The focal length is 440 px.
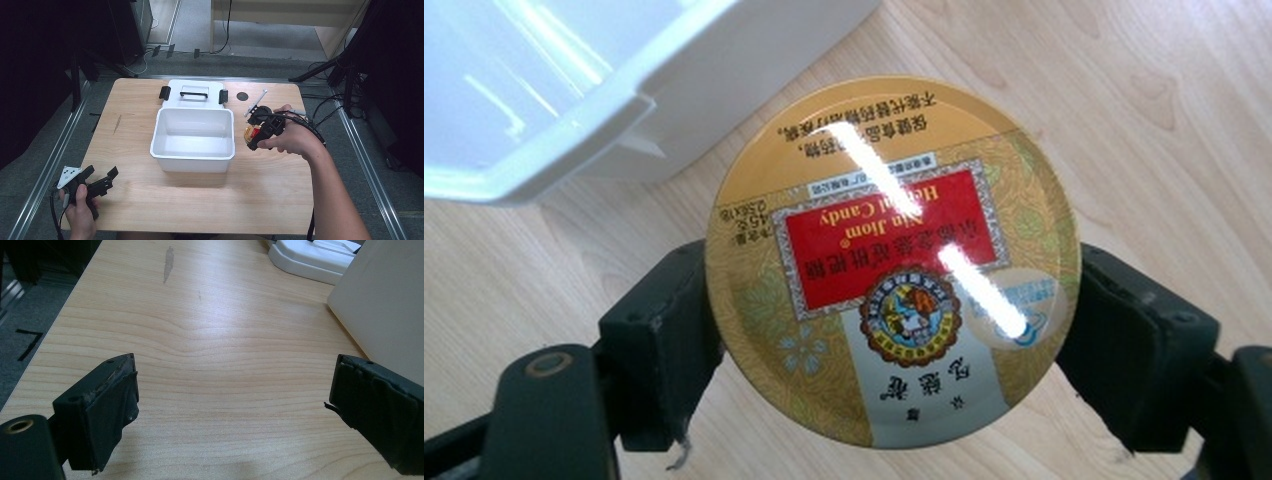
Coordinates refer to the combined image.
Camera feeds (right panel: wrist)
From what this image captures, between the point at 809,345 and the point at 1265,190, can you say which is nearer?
the point at 809,345

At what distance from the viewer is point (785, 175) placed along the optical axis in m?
0.074

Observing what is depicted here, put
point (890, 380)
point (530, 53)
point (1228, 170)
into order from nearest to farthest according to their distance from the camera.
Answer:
1. point (890, 380)
2. point (530, 53)
3. point (1228, 170)

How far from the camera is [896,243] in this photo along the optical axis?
0.073m

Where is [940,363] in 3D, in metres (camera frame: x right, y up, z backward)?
(0.016, -0.021, -0.073)

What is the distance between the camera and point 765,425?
23.4 centimetres

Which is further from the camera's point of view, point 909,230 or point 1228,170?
point 1228,170

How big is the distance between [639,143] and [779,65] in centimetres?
6.9

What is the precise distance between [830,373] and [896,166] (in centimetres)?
3.6

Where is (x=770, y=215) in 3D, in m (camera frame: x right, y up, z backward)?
(-0.013, 0.004, -0.074)

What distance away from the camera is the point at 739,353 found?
74 mm

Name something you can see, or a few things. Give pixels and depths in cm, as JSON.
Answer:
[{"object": "round yellow candy tin", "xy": [890, 263], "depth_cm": 7.3}]

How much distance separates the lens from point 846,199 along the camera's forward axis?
74 mm

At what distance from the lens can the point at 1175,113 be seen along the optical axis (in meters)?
0.240

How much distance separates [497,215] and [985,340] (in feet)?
0.805

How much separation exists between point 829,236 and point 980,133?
3.2cm

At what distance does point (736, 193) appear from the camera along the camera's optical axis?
0.074 m

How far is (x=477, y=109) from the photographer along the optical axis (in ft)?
0.687
